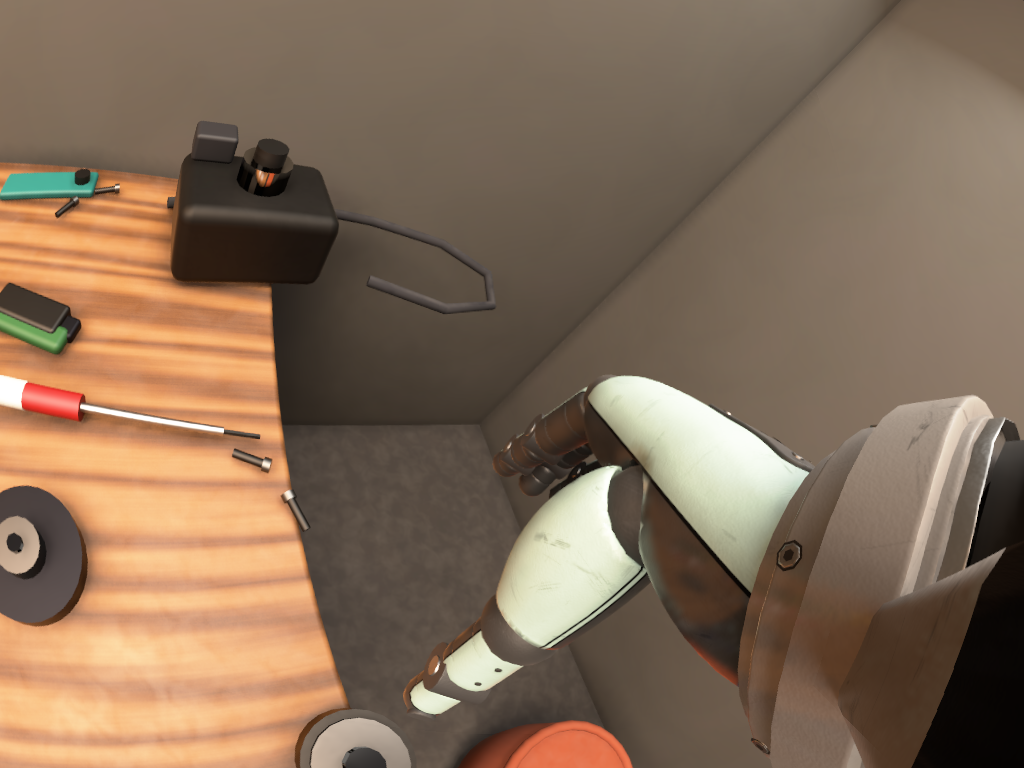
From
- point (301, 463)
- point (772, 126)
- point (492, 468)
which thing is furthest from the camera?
point (492, 468)

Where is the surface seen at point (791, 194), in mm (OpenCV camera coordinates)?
(698, -473, 893)

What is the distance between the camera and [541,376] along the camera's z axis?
152.6 centimetres

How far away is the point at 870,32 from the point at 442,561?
2011 millimetres

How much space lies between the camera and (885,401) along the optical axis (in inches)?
28.83

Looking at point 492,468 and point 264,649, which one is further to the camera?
point 492,468

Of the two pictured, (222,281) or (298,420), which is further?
(298,420)

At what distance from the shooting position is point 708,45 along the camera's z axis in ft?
2.158

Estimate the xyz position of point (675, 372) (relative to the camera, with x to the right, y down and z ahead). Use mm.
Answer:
(441, -31, 1149)

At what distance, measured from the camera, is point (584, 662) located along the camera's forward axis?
130.1cm

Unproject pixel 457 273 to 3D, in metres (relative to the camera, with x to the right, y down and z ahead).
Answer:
(-0.127, -0.258, 1.015)

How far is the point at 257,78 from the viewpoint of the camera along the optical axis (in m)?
0.472

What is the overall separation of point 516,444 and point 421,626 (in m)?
1.184

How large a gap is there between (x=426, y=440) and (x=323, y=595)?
0.680 m

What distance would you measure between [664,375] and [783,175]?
0.637 m

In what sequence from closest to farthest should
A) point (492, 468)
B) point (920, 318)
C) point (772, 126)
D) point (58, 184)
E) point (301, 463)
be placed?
point (58, 184)
point (920, 318)
point (772, 126)
point (301, 463)
point (492, 468)

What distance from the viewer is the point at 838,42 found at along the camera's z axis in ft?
2.204

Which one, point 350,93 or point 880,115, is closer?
point 350,93

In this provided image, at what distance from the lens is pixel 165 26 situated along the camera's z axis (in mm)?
331

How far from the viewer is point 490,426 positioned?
67.66 inches

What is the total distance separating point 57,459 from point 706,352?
4.110 feet

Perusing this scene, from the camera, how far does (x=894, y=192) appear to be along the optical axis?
69.0 centimetres

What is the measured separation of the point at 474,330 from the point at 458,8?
2.760 ft
